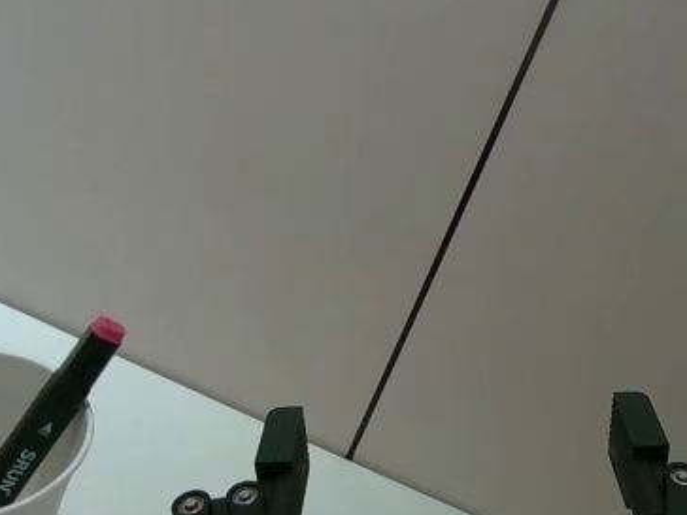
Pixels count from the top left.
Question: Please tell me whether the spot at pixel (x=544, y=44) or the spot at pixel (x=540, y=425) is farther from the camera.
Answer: The spot at pixel (x=540, y=425)

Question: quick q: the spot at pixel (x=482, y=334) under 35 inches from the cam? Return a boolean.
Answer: True

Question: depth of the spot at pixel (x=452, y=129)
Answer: About 15.3 inches

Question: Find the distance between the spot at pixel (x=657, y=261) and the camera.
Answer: About 15.1 inches

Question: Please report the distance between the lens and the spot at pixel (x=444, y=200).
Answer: About 16.1 inches

